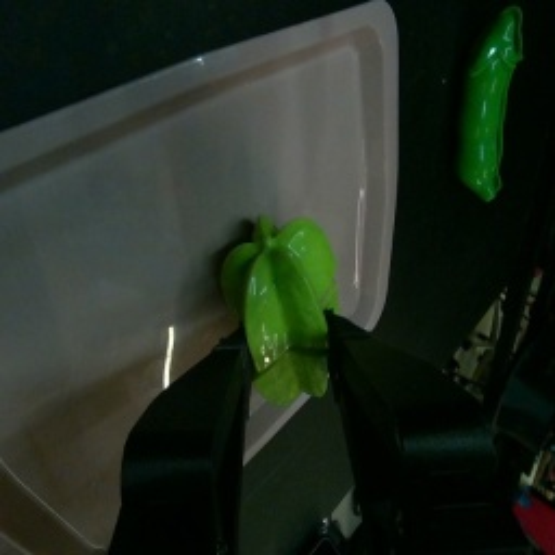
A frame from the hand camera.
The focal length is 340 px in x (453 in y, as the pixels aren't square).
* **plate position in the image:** 131,241
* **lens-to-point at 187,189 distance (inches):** 4.8
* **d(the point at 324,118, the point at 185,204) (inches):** 2.7
